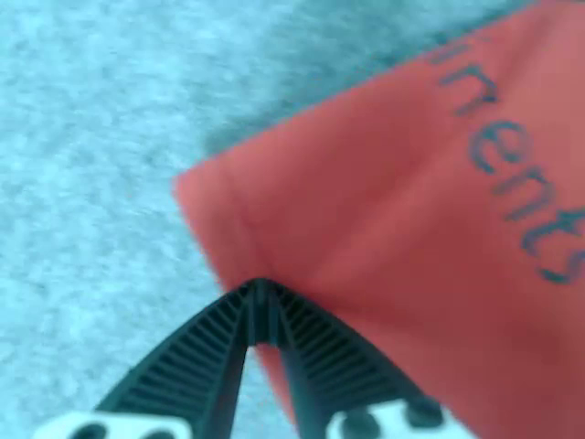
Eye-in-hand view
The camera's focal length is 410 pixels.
[INFO] far object the surface at (207, 97) vs the surface at (470, 87): The surface at (207, 97)
[INFO] distance camera to the red shirt located at (393, 210): 12.6 cm
[INFO] estimated depth of the surface at (450, 165): 12.2 cm
